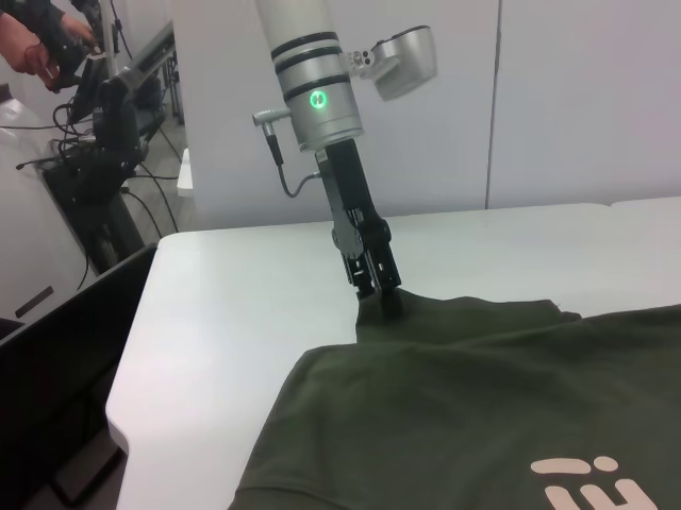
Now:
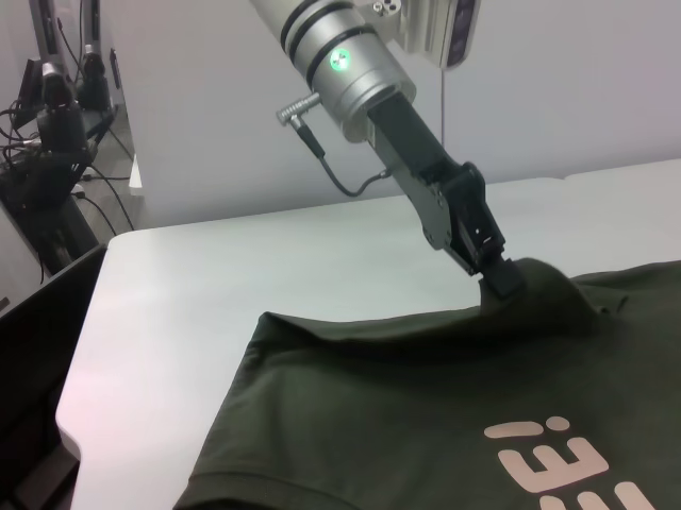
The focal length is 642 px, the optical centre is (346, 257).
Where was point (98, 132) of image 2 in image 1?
[149, 131]
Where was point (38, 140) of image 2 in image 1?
[93, 137]
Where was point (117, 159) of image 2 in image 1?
[162, 157]
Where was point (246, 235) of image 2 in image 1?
[290, 243]
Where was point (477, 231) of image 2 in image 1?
moved
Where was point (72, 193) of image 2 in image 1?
[119, 189]
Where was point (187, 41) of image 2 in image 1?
[246, 53]
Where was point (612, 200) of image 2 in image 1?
[659, 231]
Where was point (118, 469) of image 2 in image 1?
[163, 465]
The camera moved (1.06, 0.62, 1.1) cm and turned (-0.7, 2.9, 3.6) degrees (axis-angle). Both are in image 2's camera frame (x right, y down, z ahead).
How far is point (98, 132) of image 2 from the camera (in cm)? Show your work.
Same point in image 1: (149, 131)
Lens distortion: small
Without the rotation = (149, 131) rotated by (0.7, -2.9, -3.6) degrees = (104, 134)
Parallax in x = 104 - 98 = 6 px, too small to triangulate
Depth ≈ 175.6 cm
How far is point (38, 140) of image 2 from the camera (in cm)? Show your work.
Same point in image 1: (93, 137)
Lens distortion: small
Without the rotation = (93, 137) rotated by (0.7, -2.9, -3.6) degrees = (47, 144)
Parallax in x = 47 - 38 = 9 px, too small to triangulate
Depth ≈ 148.6 cm
